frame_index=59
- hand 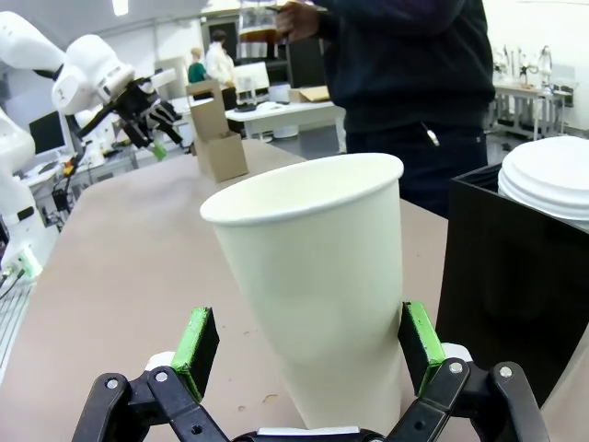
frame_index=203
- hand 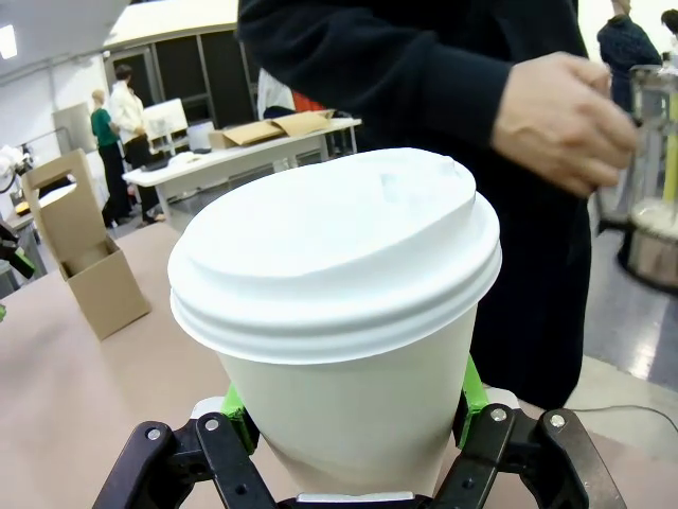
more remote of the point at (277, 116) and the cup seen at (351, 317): The point at (277, 116)
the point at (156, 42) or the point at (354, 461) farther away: The point at (156, 42)
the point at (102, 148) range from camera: 360.0 cm
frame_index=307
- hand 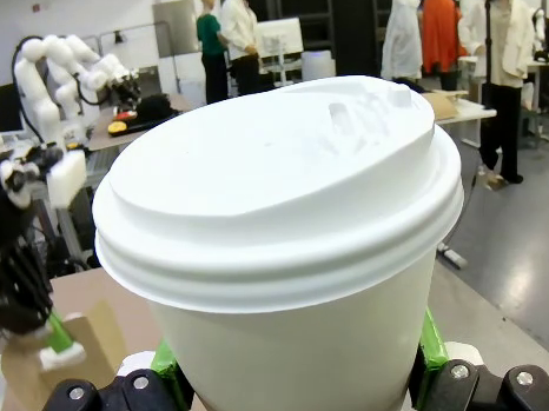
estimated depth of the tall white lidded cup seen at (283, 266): 6.3 cm
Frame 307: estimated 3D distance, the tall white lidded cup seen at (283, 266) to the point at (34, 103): 215.4 cm
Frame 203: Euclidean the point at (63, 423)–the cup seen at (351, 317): 38.3 cm
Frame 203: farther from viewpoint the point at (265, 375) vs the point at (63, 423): The point at (63, 423)
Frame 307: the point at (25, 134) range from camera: 258.6 cm
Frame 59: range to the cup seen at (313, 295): 10.8 cm
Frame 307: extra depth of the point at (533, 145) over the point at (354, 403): 371.1 cm
